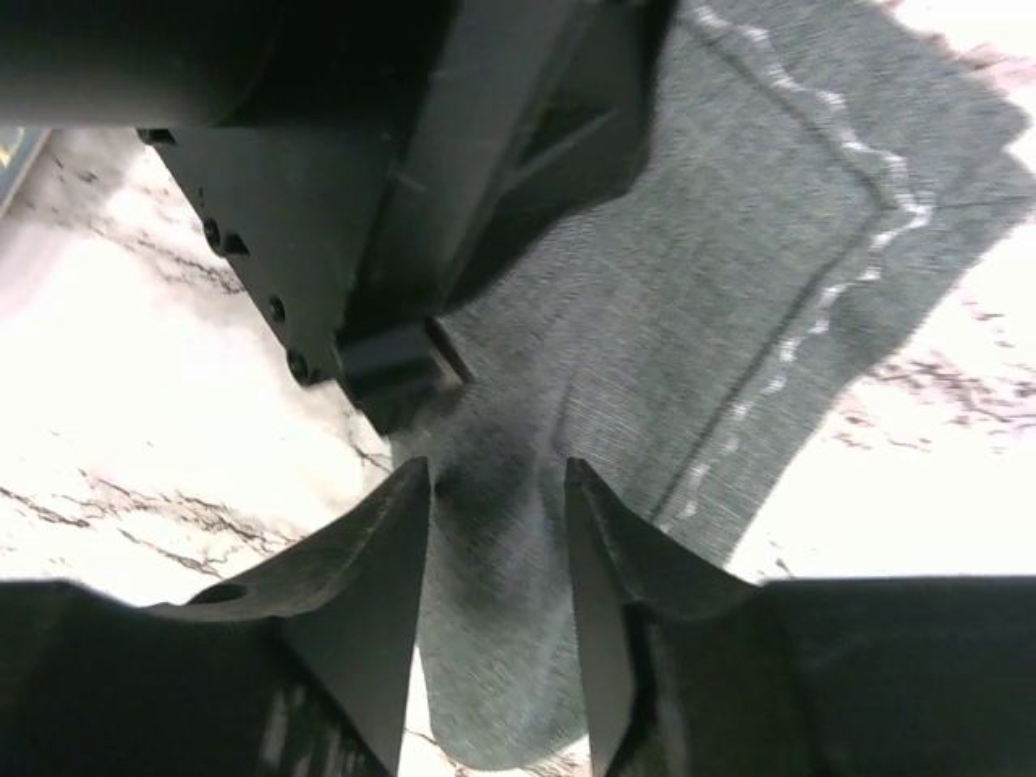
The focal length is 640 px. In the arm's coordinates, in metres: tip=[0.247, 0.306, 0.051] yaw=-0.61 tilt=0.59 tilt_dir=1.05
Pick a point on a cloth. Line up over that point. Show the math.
Cloth: at (674, 339)
Where the gripper would land: (507, 428)
Offset right in the image ≈ 0.045 m
Offset up in the image ≈ 0.026 m
Image right, in the arm's axes = (cos(yaw), sin(yaw)) = (cos(-0.61), sin(-0.61)) = (0.820, -0.573)
Image up, in the arm's axes = (-sin(yaw), cos(yaw)) = (0.573, 0.820)
Move = offset right × image right + offset up × image up = 0.045 × (0.820, -0.573) + 0.026 × (0.573, 0.820) = (0.052, -0.004) m
Target = tip + move = (0.247, 0.306) + (0.052, -0.004) = (0.299, 0.302) m
Distance to move = √(0.052² + (-0.004)²) = 0.052 m
Already lined up (within 0.02 m)? 0.052 ≥ 0.02, so no
